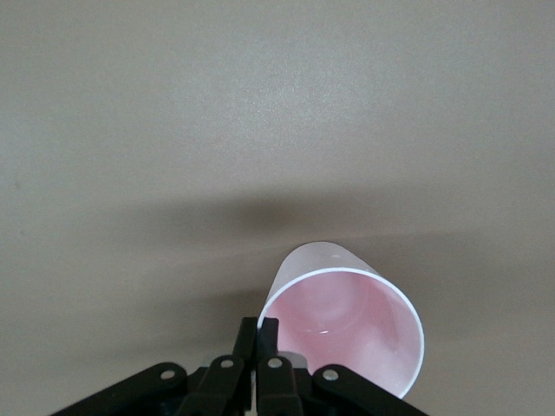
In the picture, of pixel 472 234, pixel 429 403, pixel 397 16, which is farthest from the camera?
pixel 429 403

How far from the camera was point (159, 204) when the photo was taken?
0.219 metres

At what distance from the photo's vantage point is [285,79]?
206 millimetres

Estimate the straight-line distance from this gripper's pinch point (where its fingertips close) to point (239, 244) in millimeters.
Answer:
73

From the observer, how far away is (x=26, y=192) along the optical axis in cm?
21.7

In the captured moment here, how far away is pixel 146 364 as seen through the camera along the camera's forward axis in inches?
9.35

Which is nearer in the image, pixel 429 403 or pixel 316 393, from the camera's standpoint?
pixel 316 393

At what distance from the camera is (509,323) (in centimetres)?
23.4

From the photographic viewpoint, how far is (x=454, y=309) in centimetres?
23.2

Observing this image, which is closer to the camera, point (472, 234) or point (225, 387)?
point (225, 387)

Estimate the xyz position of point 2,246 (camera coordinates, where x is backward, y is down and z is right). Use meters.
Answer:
(-0.223, 0.023, -0.186)

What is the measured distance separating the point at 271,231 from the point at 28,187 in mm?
161

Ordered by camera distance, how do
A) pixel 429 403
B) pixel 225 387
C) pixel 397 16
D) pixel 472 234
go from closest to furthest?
pixel 225 387 → pixel 397 16 → pixel 472 234 → pixel 429 403

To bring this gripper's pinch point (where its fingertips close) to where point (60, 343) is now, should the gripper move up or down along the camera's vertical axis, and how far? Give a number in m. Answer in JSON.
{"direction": "down", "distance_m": 0.031}

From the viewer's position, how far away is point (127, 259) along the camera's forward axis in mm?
225

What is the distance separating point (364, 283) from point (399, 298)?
0.056m

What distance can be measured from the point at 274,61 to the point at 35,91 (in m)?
0.150

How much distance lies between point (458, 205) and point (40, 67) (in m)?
0.278

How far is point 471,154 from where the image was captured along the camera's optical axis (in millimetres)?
214

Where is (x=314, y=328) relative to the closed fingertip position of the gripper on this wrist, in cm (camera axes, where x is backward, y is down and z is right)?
(-4.4, 1.0, 3.2)

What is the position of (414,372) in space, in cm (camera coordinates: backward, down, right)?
(-13.6, 6.6, 5.5)

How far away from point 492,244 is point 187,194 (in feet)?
0.673

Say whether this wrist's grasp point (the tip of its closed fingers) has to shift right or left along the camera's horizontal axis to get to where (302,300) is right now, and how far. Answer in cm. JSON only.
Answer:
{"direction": "right", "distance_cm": 2.4}

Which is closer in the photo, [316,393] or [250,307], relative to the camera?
[316,393]

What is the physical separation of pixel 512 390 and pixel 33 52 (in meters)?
0.393

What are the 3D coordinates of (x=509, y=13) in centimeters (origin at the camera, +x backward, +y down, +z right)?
(-20.0, -11.9, 13.8)

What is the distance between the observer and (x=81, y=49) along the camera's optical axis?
0.666 ft
